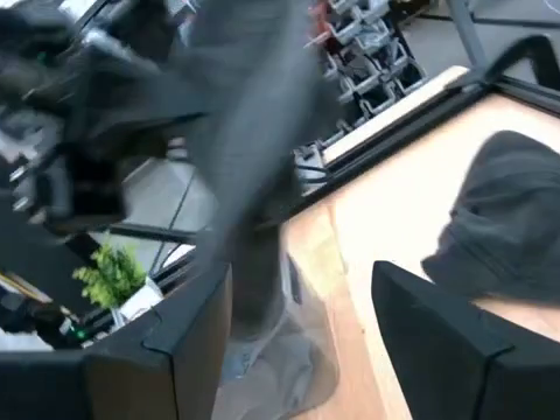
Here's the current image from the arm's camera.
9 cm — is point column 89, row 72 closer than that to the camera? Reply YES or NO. NO
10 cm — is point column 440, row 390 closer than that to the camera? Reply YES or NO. YES
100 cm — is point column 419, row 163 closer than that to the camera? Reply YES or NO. YES
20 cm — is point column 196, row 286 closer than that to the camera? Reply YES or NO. YES
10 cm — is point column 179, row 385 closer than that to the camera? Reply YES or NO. YES
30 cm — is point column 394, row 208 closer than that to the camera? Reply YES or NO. NO
